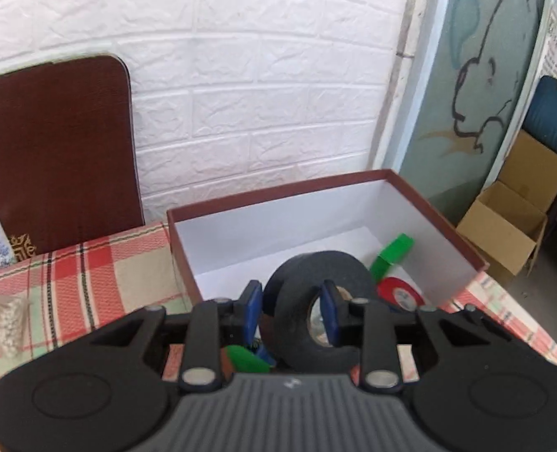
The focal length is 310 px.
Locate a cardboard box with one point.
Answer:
(510, 220)

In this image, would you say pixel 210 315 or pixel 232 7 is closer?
pixel 210 315

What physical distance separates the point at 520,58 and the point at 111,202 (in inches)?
54.71

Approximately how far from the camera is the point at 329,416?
50 millimetres

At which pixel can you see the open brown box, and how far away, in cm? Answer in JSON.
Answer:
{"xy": [435, 216], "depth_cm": 34.2}

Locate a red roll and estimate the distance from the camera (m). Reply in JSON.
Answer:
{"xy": [399, 293], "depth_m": 0.355}

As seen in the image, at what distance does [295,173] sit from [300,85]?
0.17 metres

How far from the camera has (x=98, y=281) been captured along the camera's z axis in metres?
0.32

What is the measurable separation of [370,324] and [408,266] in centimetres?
34.3

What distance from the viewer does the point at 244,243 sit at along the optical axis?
13.98 inches

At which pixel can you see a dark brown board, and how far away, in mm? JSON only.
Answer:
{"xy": [51, 154], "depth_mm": 286}

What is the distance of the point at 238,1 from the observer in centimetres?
32.0

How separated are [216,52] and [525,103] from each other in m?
1.36

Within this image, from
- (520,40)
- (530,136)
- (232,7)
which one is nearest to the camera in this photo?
(232,7)

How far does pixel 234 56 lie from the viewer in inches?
14.59

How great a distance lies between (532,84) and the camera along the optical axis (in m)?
0.90

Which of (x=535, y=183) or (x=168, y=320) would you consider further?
(x=535, y=183)

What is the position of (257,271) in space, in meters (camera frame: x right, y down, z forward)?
(-0.025, 0.055, 0.374)

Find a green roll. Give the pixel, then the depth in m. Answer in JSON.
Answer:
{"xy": [393, 254], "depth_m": 0.344}

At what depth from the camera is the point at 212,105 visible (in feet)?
1.32

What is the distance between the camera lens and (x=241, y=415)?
0.05 m

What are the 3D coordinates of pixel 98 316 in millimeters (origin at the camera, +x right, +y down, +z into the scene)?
(-198, 100, 291)

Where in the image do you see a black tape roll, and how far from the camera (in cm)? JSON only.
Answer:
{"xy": [297, 279], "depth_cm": 16.0}
